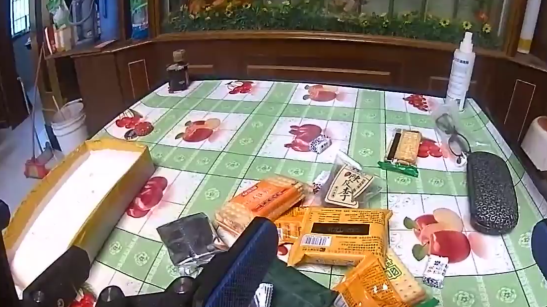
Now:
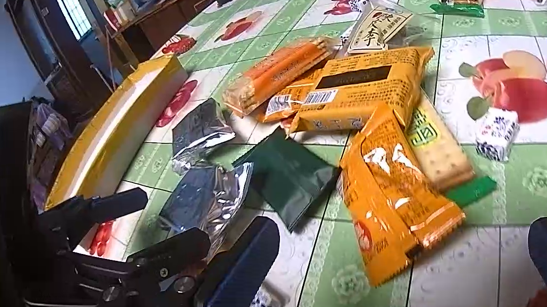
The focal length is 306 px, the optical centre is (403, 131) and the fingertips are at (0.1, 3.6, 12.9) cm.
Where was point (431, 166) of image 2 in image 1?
[401, 292]
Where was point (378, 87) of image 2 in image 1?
[364, 240]
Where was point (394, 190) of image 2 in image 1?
out of view
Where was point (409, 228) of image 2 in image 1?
out of view
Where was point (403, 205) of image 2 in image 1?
out of view
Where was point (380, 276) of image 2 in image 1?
out of view
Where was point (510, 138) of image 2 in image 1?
[444, 274]
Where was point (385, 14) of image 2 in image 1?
[353, 174]
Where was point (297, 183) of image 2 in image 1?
[306, 301]
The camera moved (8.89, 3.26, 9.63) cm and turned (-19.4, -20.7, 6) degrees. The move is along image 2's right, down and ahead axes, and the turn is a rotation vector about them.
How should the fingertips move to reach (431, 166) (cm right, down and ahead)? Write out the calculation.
Same point in image 1: (401, 292)
Lens distortion: large, but it has little effect on this depth
Corrected for the turn = (401, 292) rotated by (19.4, 20.7, -6) degrees = (522, 175)
Shift in x = 522 - 431 = 91 px
Pixels from centre = 522 - 403 = 119 px
Depth = (focal length × move right - pixels from centre × move ahead) / shift = (306 × 8.89 - 119 × 9.63) / 91 = (2720.34 - 1145.97) / 91 = 1574.37 / 91 = 17.3 cm
Right of the camera = (x - centre x) × depth / focal length = (431 - 403) × 17.3 / 306 = 1.6 cm
Down from the camera = (y - centre y) × depth / focal length = (166 - 131) × 17.3 / 306 = 2.0 cm
From the fingertips = (right, down, depth) - fingertips = (1.6, 2.0, 17.3) - (0.1, 3.6, 12.9) = (1.5, -1.6, 4.4) cm
Between the fingers? no
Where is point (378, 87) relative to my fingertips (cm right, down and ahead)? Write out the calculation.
Same point in image 1: (364, 240)
Lens distortion: small
Corrected for the turn = (364, 240) rotated by (19.4, 20.7, -6) degrees = (482, 130)
Shift in x = 482 - 378 = 104 px
Pixels from centre = 482 - 403 = 79 px
Depth = (focal length × move right - pixels from centre × move ahead) / shift = (306 × 8.89 - 79 × 9.63) / 104 = (2720.34 - 760.77) / 104 = 1959.57 / 104 = 18.8 cm
Right of the camera = (x - centre x) × depth / focal length = (378 - 403) × 18.8 / 306 = -1.5 cm
Down from the camera = (y - centre y) × depth / focal length = (87 - 131) × 18.8 / 306 = -2.7 cm
From the fingertips = (right, down, depth) - fingertips = (-1.5, -2.7, 18.8) - (0.1, 3.6, 12.9) = (-1.6, -6.3, 5.9) cm
Between the fingers? no
